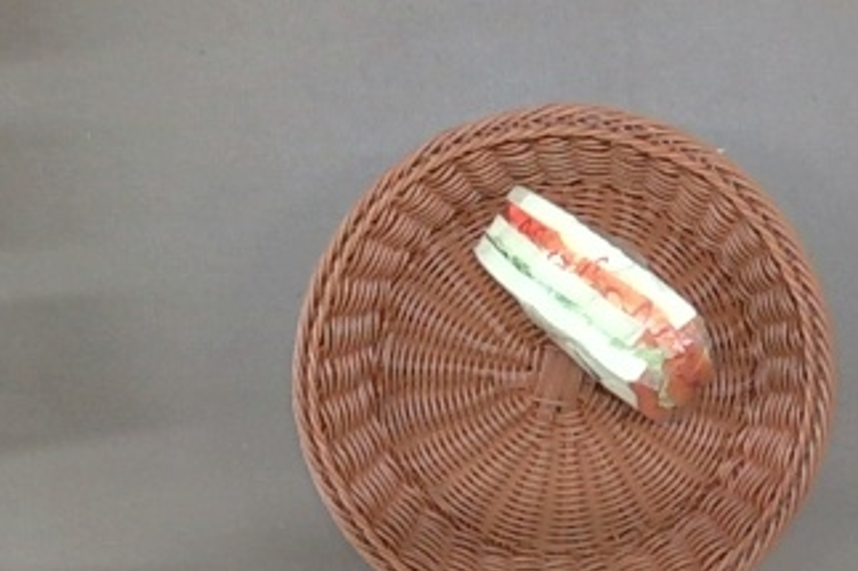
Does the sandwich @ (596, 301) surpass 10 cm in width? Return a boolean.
false
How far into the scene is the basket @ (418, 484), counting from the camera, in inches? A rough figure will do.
24 in
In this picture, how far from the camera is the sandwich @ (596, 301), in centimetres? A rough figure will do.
50 cm
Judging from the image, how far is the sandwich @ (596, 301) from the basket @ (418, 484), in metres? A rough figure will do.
0.18 m
